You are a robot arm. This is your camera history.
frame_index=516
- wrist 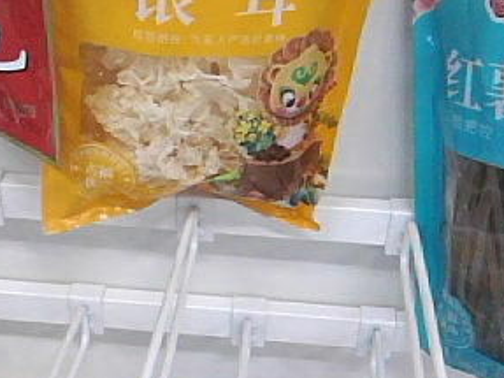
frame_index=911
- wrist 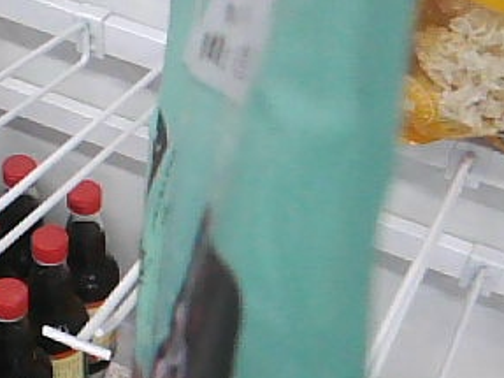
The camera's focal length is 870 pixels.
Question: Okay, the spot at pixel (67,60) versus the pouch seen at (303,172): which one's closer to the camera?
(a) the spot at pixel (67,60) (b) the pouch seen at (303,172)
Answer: (b) the pouch seen at (303,172)

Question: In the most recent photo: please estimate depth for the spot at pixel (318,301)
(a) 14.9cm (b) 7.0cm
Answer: (b) 7.0cm

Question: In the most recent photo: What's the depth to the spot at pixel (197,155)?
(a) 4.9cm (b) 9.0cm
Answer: (b) 9.0cm

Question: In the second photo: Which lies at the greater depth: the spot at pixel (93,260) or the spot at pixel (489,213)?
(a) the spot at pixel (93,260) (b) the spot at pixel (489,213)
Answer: (a) the spot at pixel (93,260)

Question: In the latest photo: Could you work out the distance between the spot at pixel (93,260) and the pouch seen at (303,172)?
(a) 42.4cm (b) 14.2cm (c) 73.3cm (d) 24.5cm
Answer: (c) 73.3cm

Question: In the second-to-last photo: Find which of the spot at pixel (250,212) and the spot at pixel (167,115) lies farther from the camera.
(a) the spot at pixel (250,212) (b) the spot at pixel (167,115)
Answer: (a) the spot at pixel (250,212)

